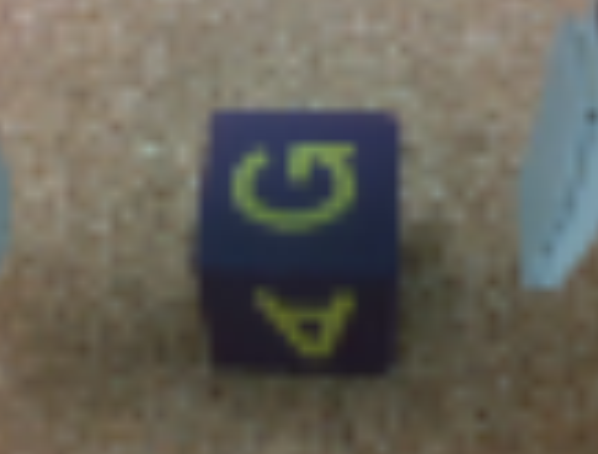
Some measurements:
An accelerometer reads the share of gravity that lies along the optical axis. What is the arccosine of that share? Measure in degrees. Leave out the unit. 36
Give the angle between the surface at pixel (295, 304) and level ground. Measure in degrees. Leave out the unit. 90
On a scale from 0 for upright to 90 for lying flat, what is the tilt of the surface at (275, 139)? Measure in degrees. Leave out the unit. 89
